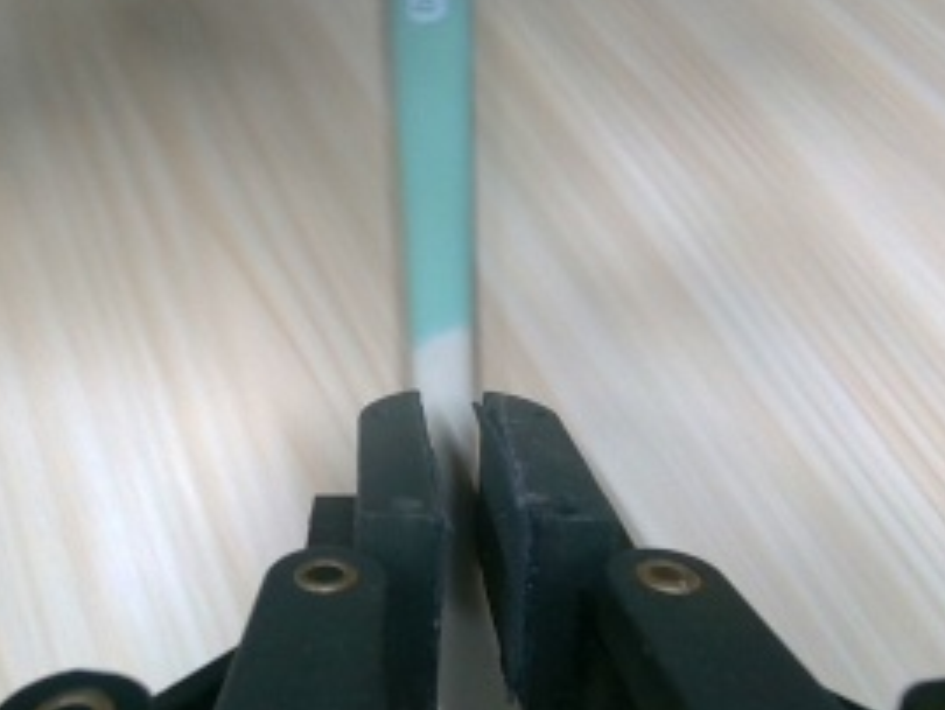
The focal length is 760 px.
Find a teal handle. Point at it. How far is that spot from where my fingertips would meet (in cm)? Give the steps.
Where the fingertips would meet: at (443, 467), depth ~ 11.2 cm
Teal handle: at (418, 138), depth ~ 13.2 cm
Forward = object depth - fingertip depth = 13.2 - 11.2 = 2.0 cm
Right of the fingertips ~ -0.3 cm
Down from the fingertips ~ -5.6 cm
Distance = sqrt(forward**2 + right**2 + down**2) = sqrt(2.0**2 + (-0.3)**2 + (-5.6)**2) = 6.0 cm
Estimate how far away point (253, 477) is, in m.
0.118
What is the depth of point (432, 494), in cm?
7.5
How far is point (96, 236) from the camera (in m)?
0.136
